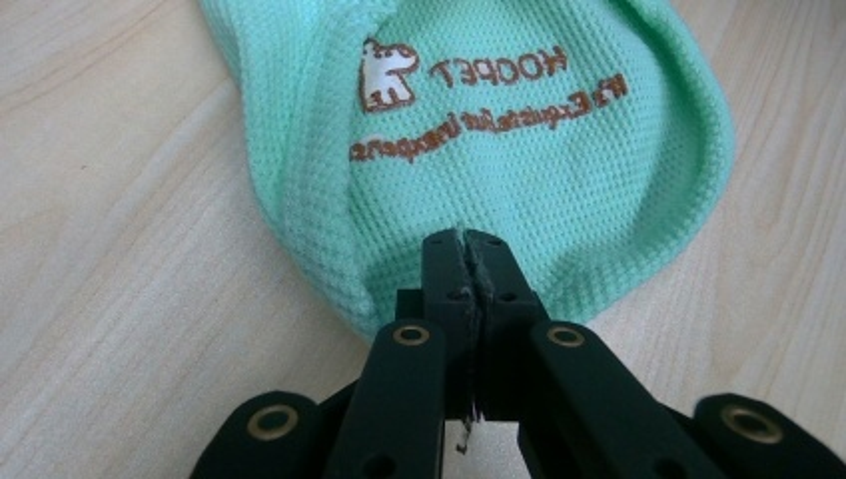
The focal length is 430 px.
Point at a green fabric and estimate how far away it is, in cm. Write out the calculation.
Pixel: (595, 184)
Edge pixels: (252, 168), (729, 168)
Size in pixels = 729 - 252 = 477 px
True size ~ 12.4 cm
Distance from the camera = focal length * true size / size in pixels = 430 * 12.4 / 477 = 11.2 cm
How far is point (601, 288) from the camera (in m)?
0.102
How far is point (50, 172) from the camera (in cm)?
10.6
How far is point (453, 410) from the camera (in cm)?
7.6
